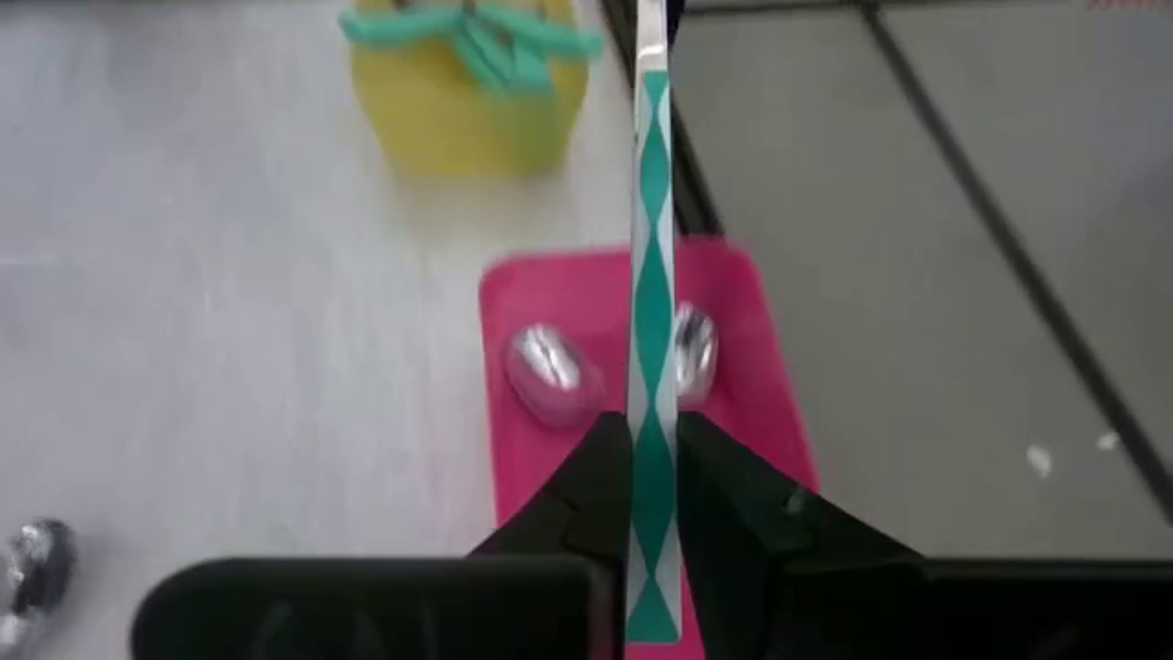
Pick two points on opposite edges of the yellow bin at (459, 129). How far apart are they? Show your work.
Actual span: about 11.5 cm
Edge pixels: (363, 107), (580, 107)
Span in pixels = 580 - 363 = 217 px
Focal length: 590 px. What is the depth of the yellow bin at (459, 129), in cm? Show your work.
Distance = focal length * actual span / span in pixels = 590 * 11.5 / 217 = 31.3 cm
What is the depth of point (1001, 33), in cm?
186.6
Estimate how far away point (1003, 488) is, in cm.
119.4
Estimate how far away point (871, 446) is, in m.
1.212
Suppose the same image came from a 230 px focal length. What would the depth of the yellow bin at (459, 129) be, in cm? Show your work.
Distance = focal length * actual span / span in pixels = 230 * 11.5 / 217 = 12.2 cm
